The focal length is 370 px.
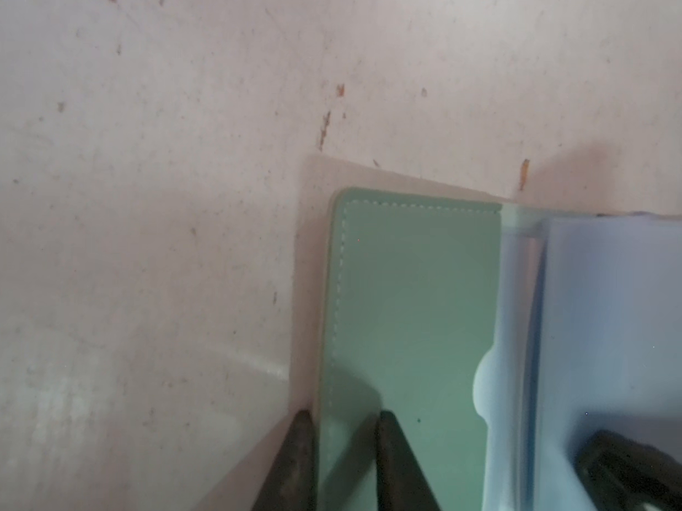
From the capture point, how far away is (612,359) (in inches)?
4.05

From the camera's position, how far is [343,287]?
9.4cm

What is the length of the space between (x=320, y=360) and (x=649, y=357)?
0.288 ft

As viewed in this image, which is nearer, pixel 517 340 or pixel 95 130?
pixel 95 130

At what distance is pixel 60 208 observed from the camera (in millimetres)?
79

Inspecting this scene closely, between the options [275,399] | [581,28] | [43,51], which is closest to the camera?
[43,51]

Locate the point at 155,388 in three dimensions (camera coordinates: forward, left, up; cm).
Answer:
(8.9, 4.3, -2.8)

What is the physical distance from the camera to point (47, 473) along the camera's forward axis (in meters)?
0.083

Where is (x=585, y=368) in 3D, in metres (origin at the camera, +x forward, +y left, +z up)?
(0.106, -0.069, -0.029)

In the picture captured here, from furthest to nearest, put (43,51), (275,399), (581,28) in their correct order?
(581,28) → (275,399) → (43,51)

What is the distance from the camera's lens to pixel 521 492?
120 mm

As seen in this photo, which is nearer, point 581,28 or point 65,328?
point 65,328

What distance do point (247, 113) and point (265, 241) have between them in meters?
0.030

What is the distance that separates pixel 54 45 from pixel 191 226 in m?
0.044

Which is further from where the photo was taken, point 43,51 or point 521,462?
point 521,462

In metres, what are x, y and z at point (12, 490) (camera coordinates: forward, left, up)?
(0.082, 0.068, -0.045)

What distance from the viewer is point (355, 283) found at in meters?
0.094

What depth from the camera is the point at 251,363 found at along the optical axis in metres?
0.095

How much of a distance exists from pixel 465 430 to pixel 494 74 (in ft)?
0.329

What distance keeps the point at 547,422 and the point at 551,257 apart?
0.148 ft

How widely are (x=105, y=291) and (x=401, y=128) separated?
0.083m

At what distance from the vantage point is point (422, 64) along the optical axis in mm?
103

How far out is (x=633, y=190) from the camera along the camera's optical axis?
5.32 inches
